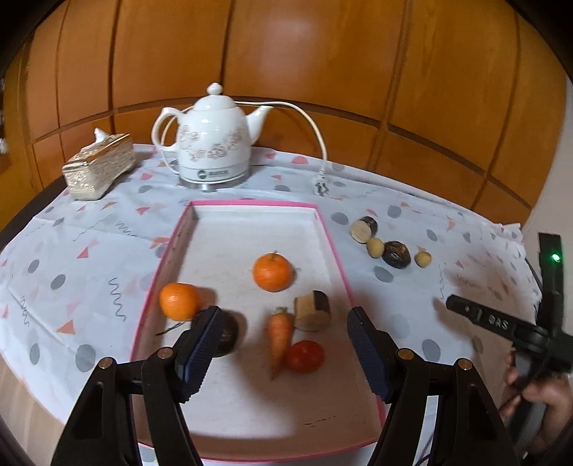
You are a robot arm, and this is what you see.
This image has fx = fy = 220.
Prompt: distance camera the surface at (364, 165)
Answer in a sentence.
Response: That's 49 cm.

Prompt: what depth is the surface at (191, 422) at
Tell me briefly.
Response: 12 cm.

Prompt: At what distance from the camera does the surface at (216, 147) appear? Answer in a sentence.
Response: It's about 33 cm away.

